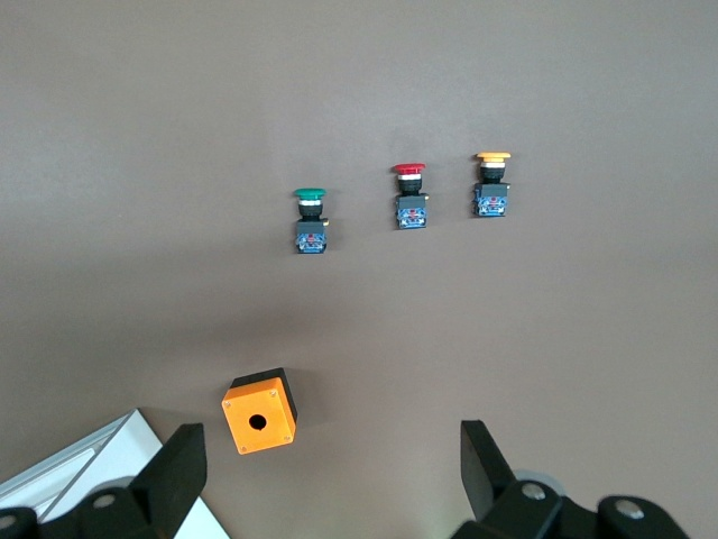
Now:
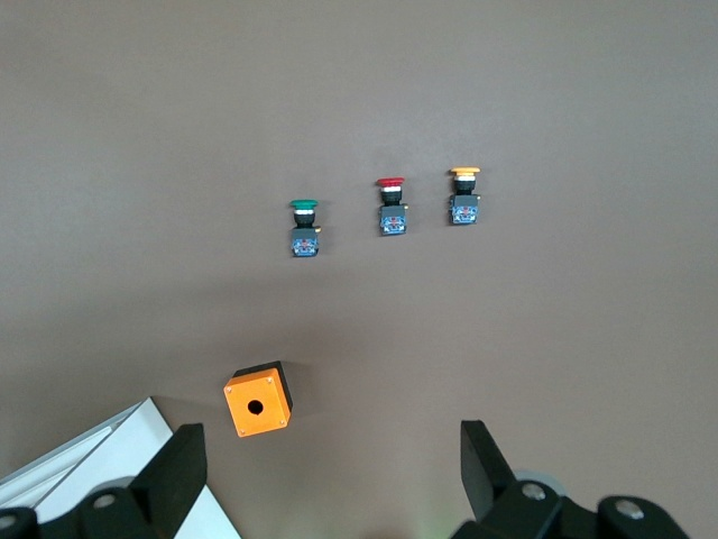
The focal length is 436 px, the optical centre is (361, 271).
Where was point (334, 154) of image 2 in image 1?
[345, 136]
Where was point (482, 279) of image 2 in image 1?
[508, 277]
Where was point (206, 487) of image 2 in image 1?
[203, 502]
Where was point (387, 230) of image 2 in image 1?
[405, 224]
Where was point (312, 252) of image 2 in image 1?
[319, 248]
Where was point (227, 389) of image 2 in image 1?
[225, 402]
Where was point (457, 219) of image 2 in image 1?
[483, 211]
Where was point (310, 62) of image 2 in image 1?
[316, 27]
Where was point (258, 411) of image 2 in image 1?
[261, 426]
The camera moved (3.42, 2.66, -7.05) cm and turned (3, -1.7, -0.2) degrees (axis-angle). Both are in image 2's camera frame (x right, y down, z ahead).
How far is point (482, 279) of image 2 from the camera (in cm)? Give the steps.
In image 1: (508, 277)
Lens distortion: small
Corrected for the turn = (508, 277) rotated by (-3, 1.7, 0.2) degrees = (523, 301)
Disparity in x = 523 - 482 = 41 px
Pixels from centre = 523 - 361 = 162 px
Depth = (focal length · move right - pixels from centre · move ahead) / disparity = (436 · 3.42 - 162 · (-7.05)) / 41 = (1491.12 - (-1142.1)) / 41 = 2633.22 / 41 = 64.2 cm
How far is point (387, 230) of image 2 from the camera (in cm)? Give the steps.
In image 1: (405, 224)
Lens distortion: small
Corrected for the turn = (405, 224) rotated by (-3, 1.7, 0.2) degrees = (418, 247)
Disparity in x = 418 - 387 = 31 px
Pixels from centre = 418 - 361 = 57 px
Depth = (focal length · move right - pixels from centre · move ahead) / disparity = (436 · 3.42 - 57 · (-7.05)) / 31 = (1491.12 - (-401.85)) / 31 = 1892.97 / 31 = 61.1 cm
